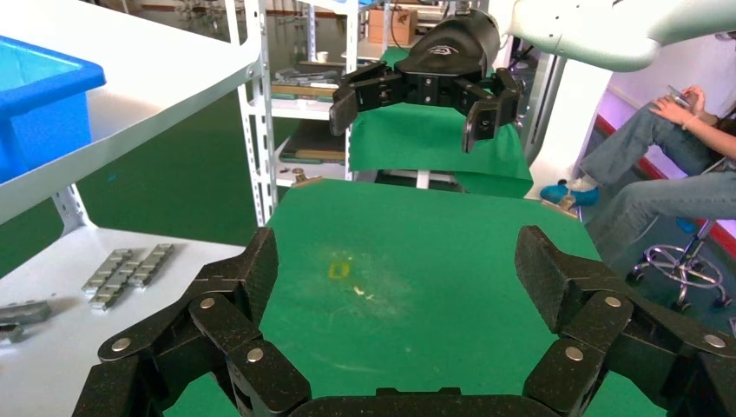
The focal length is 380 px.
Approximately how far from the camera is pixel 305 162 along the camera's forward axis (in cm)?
177.0

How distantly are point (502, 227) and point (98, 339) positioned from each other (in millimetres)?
711

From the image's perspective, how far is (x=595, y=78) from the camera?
1576mm

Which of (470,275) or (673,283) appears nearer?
(470,275)

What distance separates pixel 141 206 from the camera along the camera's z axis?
1.924 metres

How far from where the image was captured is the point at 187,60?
0.536 meters

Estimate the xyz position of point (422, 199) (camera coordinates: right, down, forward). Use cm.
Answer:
(11.2, -2.9, 79.3)

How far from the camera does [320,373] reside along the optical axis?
456 mm

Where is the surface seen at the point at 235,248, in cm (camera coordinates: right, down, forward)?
(-28.2, 7.4, 79.8)

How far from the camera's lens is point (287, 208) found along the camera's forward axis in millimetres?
734

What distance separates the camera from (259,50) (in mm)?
573

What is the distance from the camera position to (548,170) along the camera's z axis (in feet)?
6.050

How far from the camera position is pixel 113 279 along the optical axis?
2.179 feet

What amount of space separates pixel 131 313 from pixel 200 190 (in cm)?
156.0

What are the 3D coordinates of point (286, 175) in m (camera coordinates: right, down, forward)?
(-0.375, -0.174, 1.729)

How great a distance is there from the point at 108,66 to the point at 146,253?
0.380m

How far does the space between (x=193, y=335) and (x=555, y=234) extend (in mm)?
734

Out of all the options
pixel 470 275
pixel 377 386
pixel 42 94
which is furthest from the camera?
pixel 470 275

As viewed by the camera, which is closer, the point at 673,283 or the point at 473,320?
the point at 473,320

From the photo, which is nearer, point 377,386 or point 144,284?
point 377,386

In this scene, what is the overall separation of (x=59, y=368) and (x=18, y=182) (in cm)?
41.4

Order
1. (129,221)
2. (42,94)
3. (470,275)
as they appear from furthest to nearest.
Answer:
(129,221)
(470,275)
(42,94)

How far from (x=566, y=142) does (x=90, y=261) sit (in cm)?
183.0
